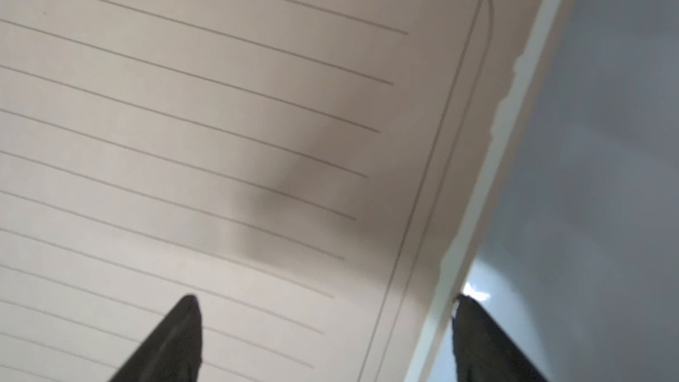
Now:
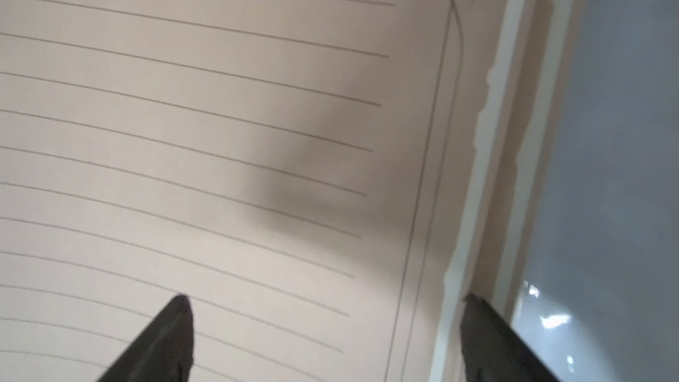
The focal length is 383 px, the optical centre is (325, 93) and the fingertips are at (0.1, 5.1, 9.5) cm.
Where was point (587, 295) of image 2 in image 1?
[519, 262]
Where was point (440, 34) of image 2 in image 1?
[468, 15]
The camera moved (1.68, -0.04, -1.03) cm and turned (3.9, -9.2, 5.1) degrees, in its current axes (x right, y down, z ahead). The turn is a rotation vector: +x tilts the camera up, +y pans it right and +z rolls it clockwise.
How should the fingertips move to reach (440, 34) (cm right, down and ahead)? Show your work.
Match in image 1: (468, 15)
Lens distortion: small
With the camera's turn undone = (468, 15) rotated by (-3.9, 9.2, -5.1) degrees = (534, 21)
Shift in x = 534 − 440 = 94 px
Pixels from centre = 534 − 325 = 209 px
Depth = (focal length × move right − pixels from centre × move ahead) / shift = (383 × 1.68 − 209 × (-1.03)) / 94 = (643.44 − (-215.27)) / 94 = 858.71 / 94 = 9.1 cm
Right of the camera = (x − centre x) × depth / focal length = (440 − 325) × 9.1 / 383 = 2.7 cm
Down from the camera = (y − centre y) × depth / focal length = (34 − 93) × 9.1 / 383 = -1.4 cm
Offset = (right, down, depth) − fingertips = (2.7, -1.4, 9.1) − (0.1, 5.1, 9.5) = (2.6, -6.5, -0.4) cm
Between the fingers? no
